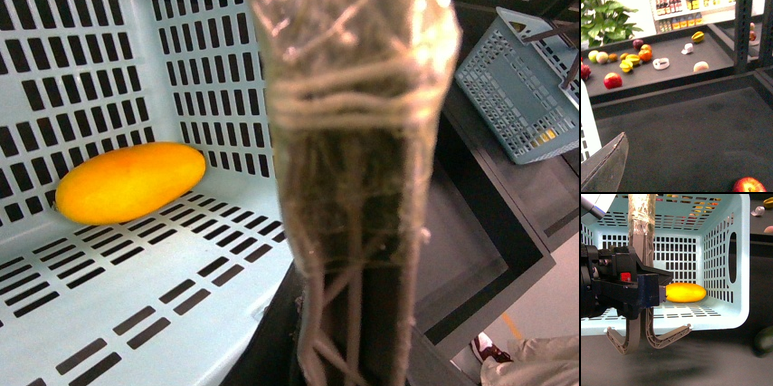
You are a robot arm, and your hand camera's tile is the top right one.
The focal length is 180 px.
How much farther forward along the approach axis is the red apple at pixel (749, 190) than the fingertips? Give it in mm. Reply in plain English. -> For the fingertips to be even with the red apple at pixel (749, 190), the arm must advance 179mm.
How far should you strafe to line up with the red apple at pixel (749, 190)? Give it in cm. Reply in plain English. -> Taken left-right from the claw, the red apple at pixel (749, 190) is located 14.7cm to the right.
